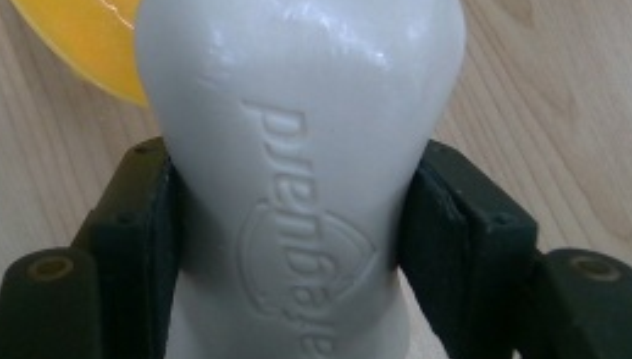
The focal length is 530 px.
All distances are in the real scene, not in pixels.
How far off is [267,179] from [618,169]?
0.533 ft

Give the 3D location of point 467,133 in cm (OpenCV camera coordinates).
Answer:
(5.1, -1.6, 18.8)

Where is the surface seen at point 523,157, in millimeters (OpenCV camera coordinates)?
(70, -8, 192)

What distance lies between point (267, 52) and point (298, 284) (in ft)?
0.122

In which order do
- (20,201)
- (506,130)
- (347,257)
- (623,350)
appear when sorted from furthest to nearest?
(506,130) → (20,201) → (347,257) → (623,350)

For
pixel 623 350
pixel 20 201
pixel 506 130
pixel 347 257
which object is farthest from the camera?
pixel 506 130

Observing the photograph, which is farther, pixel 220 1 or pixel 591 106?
pixel 591 106

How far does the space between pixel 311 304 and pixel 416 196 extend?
0.97 inches

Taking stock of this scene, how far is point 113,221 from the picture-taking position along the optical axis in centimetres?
6.9

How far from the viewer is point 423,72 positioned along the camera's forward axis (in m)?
0.081

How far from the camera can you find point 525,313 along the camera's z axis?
0.252 ft

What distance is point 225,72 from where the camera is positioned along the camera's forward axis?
0.075m

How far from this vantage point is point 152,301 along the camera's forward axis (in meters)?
0.072

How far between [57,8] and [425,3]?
0.089m

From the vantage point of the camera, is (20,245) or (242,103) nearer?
(242,103)

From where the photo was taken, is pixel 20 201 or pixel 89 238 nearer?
pixel 89 238

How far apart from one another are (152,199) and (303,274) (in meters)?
0.027

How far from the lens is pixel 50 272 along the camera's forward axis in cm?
6.5

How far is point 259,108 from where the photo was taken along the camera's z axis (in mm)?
77

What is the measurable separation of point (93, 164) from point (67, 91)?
2.6cm

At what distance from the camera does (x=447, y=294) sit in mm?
82

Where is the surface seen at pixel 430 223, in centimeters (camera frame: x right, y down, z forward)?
(1.8, 0.7, 8.6)

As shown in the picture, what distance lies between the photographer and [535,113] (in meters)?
0.193
